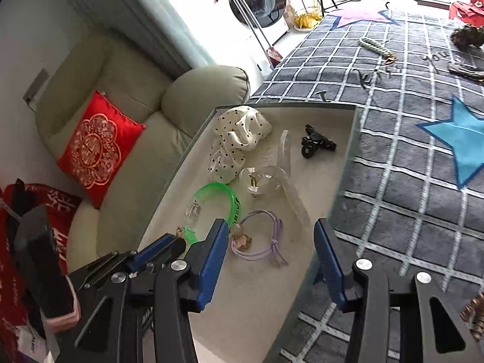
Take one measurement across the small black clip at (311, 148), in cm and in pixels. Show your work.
Actual size ≈ 3.1 cm
Edge pixels: (305, 158), (322, 135)
Size in pixels = sqrt((322 - 305)^2 + (158 - 135)^2) = 29 px
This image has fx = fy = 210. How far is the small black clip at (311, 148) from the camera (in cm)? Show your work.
Distance = focal length * actual size / size in pixels = 210 * 3.1 / 29 = 22.4 cm
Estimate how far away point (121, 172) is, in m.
0.642
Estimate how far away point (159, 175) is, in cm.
51.3
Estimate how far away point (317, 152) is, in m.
0.224
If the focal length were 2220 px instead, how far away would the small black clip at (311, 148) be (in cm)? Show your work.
Distance = focal length * actual size / size in pixels = 2220 * 3.1 / 29 = 237.3 cm
